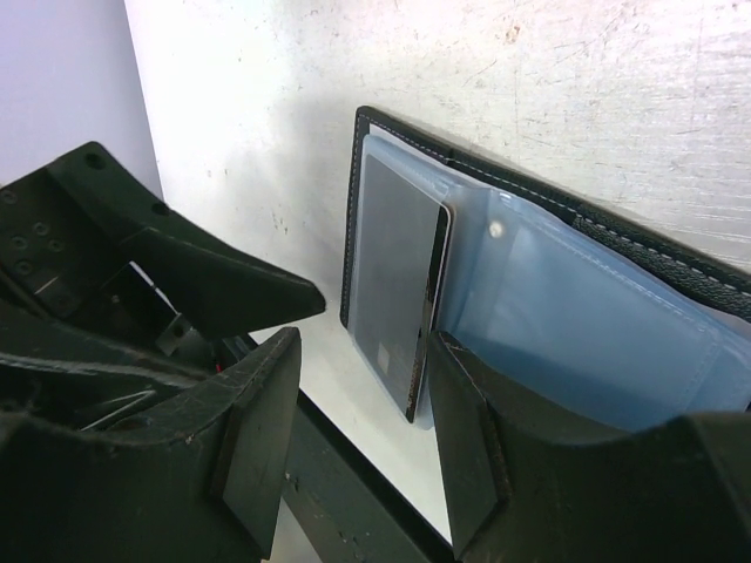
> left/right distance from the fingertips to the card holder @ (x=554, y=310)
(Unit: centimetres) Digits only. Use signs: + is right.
4.7
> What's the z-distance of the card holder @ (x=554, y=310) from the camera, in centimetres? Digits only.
11.2
